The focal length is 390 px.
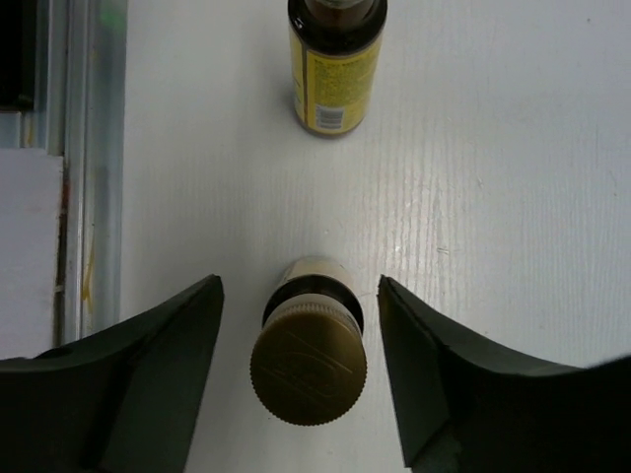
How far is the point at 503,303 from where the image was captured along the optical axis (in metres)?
0.239

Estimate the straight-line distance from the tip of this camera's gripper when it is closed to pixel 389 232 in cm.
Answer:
10.8

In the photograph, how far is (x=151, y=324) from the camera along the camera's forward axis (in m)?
0.095

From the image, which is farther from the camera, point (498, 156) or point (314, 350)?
point (498, 156)

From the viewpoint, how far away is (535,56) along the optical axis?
240 mm

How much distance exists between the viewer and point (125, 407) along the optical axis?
0.076 m

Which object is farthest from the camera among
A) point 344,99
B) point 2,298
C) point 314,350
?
point 2,298

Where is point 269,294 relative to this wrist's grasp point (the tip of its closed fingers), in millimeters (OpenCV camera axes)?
(-22, 16, 92)

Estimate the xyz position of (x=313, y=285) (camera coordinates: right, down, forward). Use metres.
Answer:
(-0.001, 0.015, 0.134)

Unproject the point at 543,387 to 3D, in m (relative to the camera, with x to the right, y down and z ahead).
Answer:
(0.026, 0.017, 0.044)

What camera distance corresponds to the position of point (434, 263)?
24.0 centimetres

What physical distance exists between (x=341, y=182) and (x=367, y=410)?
143 millimetres

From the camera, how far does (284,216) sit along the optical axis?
0.241 metres

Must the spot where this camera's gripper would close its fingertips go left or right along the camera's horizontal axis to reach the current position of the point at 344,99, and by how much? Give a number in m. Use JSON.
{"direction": "right", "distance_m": 0.020}

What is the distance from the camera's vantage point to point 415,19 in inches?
9.52

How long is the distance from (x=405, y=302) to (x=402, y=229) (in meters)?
0.130

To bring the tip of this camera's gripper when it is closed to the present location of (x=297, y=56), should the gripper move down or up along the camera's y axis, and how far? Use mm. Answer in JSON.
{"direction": "up", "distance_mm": 92}

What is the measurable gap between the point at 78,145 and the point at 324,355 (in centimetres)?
23.7

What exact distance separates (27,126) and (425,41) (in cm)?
26.0

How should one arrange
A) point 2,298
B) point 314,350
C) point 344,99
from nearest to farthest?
point 314,350, point 344,99, point 2,298

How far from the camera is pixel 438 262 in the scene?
0.240 metres

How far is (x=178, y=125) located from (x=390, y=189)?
0.139 meters

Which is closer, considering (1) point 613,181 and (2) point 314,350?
(2) point 314,350

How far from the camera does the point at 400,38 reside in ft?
0.793

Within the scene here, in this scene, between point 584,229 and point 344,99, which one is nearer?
point 344,99

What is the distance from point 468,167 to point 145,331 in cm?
21.3

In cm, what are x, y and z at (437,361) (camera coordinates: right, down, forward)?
(2.5, 2.5, 8.0)
